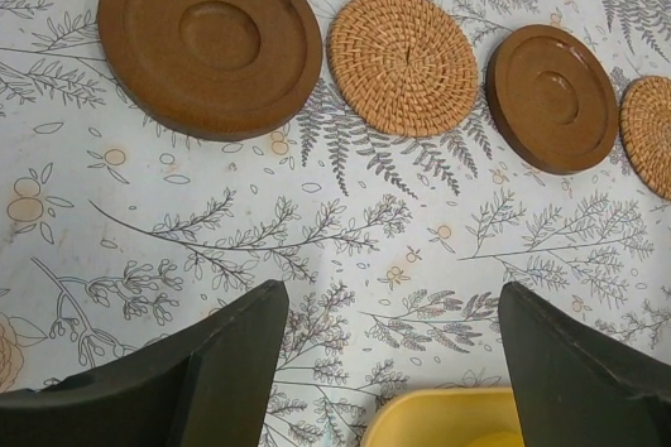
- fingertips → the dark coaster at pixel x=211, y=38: 7.3in
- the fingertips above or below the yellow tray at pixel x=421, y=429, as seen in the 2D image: above
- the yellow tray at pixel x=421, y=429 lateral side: right
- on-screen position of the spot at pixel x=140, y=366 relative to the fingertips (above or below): below
